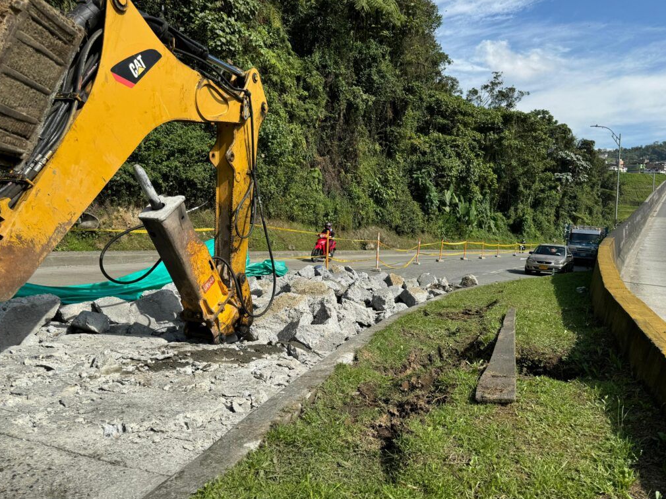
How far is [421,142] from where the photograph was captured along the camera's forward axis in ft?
112

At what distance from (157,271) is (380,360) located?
5554 mm

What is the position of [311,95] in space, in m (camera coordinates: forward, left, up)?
(24.69, 1.06, 7.64)

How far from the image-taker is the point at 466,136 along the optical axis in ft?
122

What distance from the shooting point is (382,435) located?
12.9ft

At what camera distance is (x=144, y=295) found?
7.74m

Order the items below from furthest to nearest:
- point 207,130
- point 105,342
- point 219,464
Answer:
1. point 207,130
2. point 105,342
3. point 219,464

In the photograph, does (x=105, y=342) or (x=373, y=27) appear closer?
(x=105, y=342)

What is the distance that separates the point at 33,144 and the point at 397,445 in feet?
10.6

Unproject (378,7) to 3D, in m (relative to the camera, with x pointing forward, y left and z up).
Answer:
(24.73, -2.27, 12.01)

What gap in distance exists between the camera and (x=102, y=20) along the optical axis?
12.8 ft

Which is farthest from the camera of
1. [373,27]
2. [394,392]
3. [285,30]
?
[373,27]

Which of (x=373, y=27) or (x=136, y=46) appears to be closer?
(x=136, y=46)

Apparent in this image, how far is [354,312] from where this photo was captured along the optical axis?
8.26 metres

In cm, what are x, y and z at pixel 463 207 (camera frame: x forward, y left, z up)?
(3644, -956, 308)

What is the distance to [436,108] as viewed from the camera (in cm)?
3621

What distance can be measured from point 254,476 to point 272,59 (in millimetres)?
18782

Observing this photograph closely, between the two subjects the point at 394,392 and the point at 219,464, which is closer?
the point at 219,464

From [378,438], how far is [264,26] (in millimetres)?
20384

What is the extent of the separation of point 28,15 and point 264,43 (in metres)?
18.3

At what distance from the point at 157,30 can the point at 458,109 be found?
3517cm

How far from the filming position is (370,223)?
2827cm

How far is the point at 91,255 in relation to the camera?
14.2 m
